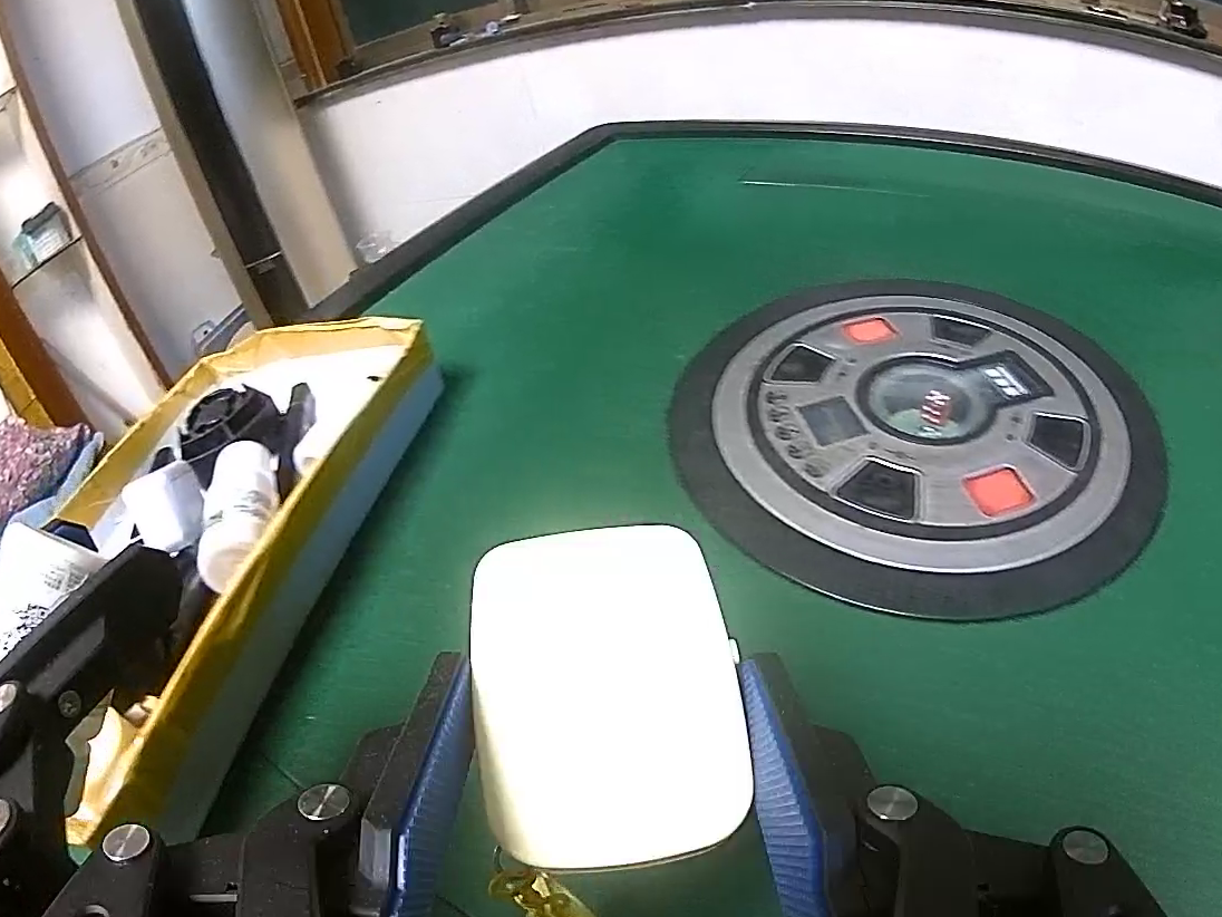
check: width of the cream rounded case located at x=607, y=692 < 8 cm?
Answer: yes
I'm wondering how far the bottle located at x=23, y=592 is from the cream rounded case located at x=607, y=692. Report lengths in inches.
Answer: 4.3 in
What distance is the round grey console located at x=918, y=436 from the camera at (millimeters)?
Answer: 257 mm
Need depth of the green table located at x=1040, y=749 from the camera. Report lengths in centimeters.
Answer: 15.8 cm
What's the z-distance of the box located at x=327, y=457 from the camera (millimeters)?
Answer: 260 mm
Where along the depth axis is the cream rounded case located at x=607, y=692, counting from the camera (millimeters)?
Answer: 106 mm
